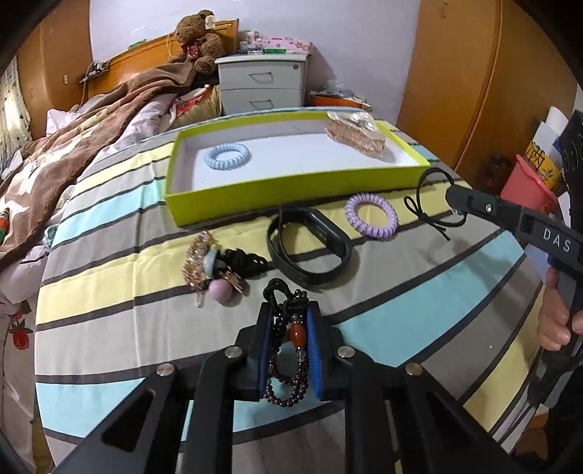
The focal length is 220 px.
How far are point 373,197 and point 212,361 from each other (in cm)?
19.3

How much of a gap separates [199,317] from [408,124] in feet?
4.55

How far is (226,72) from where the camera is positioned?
2.415ft

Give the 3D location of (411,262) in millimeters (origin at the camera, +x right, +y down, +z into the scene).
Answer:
(103, 10, 167)

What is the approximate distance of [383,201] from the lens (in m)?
0.20

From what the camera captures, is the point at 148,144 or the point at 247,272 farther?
the point at 148,144

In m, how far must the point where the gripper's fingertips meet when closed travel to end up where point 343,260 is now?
0.05

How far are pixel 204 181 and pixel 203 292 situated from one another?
4.94 inches

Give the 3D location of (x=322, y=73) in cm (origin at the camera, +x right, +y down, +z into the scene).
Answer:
(20.6, -107.4, 103.5)

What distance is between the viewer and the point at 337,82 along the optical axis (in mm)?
988

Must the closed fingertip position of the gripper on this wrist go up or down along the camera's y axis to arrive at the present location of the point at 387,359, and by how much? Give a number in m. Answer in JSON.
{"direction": "down", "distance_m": 0.034}

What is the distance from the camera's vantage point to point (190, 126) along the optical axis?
12.53 inches

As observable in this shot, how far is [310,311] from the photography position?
105mm

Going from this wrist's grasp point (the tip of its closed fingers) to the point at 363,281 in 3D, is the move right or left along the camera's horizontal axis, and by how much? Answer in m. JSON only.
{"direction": "right", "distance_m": 0.055}

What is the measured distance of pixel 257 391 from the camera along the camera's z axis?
6.1 cm

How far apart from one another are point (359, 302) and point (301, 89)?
0.99 metres

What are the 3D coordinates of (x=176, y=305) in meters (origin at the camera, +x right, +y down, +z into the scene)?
(-0.076, 0.037, 0.136)

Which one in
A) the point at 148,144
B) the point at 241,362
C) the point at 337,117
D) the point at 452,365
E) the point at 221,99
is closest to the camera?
the point at 241,362

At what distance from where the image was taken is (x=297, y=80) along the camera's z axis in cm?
76.2

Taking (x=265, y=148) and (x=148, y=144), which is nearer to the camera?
(x=265, y=148)

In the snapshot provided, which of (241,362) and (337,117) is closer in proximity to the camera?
(241,362)

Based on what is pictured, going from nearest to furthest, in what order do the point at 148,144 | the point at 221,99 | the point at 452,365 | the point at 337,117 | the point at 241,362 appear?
1. the point at 241,362
2. the point at 452,365
3. the point at 337,117
4. the point at 148,144
5. the point at 221,99

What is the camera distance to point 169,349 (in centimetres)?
11.8

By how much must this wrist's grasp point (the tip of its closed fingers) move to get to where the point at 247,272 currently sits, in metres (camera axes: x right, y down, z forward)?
(-0.027, -0.020, 0.019)

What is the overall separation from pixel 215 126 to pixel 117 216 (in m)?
0.16

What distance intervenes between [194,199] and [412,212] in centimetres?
20.5

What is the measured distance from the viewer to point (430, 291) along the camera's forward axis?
0.15 meters
